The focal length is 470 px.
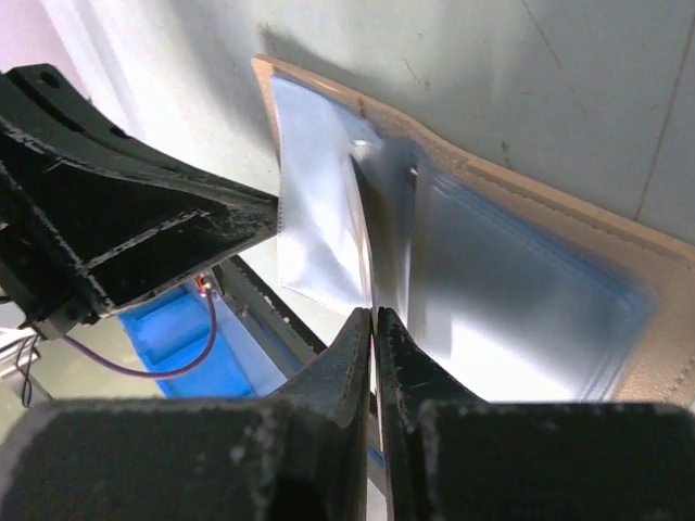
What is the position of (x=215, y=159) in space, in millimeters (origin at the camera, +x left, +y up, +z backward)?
(80, 62, -288)

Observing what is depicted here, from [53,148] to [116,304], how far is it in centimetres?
6.4

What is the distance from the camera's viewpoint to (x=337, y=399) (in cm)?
7.7

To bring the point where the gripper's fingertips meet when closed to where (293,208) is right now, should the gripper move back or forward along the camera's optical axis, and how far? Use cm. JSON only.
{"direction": "forward", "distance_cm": 3.8}

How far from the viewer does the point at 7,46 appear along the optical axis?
0.605 meters

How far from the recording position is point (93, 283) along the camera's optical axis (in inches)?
7.59

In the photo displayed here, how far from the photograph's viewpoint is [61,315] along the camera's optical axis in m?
0.190

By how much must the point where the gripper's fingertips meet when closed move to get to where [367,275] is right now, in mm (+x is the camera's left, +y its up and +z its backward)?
(1, 13, -17)

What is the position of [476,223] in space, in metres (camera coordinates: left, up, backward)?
(-0.033, 0.010, -0.117)

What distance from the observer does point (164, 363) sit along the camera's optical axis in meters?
0.698

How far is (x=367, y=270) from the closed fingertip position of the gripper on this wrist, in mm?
21

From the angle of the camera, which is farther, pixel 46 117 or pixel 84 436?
pixel 46 117

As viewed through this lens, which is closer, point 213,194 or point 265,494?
point 265,494

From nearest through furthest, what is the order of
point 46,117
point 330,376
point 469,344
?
point 330,376 < point 469,344 < point 46,117

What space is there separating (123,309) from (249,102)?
0.336ft

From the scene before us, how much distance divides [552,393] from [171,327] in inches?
28.45

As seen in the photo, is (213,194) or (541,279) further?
(213,194)

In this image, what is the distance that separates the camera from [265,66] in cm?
16.9

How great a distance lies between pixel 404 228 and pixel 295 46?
68 mm

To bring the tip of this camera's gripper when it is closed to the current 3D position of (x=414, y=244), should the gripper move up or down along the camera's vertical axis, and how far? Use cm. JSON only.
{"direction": "up", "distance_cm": 2.3}

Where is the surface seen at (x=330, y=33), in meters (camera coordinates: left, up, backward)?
(0.005, 0.064, -0.131)

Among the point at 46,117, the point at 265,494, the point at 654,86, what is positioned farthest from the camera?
the point at 46,117

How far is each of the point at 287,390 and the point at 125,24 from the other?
30.8cm

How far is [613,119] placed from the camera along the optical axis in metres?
0.077

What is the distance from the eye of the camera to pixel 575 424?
1.29 inches

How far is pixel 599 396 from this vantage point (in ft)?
0.363
